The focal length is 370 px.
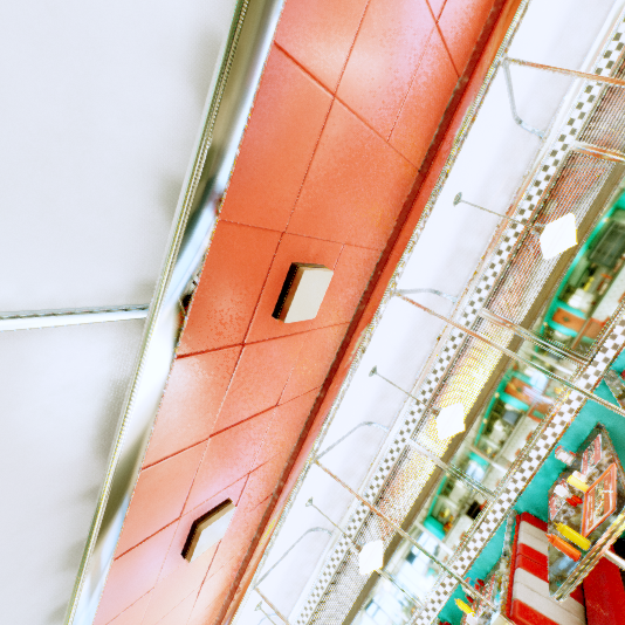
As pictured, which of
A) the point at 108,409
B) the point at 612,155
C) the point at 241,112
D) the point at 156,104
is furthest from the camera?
the point at 612,155

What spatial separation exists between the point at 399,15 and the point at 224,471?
293 centimetres

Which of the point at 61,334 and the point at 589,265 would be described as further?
the point at 589,265

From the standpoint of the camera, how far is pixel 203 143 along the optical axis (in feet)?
3.59

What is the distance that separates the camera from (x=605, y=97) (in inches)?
144

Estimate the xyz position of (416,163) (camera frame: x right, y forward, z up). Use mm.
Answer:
(774, 2725, 1108)

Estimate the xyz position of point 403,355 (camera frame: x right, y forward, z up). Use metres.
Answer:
(1.18, 4.76, -0.55)

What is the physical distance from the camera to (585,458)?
3638 mm

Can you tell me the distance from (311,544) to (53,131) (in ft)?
21.0

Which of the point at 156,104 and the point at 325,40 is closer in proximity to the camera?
the point at 156,104

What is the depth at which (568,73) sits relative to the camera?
2560 millimetres

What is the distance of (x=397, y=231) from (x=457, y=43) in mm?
1265

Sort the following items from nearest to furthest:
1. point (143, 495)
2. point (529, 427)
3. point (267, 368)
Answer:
point (143, 495)
point (267, 368)
point (529, 427)

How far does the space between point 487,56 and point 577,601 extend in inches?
180

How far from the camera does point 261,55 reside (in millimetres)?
1090

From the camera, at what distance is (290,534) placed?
4887 millimetres

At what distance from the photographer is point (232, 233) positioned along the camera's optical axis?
1.65m

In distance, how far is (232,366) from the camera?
7.05 feet

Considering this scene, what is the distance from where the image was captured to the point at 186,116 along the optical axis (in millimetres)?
1111

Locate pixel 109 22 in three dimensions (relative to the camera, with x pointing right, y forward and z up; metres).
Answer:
(-0.46, 0.87, 0.66)

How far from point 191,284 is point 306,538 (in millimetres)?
5670

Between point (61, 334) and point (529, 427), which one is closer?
point (61, 334)

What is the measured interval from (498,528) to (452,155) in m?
4.40
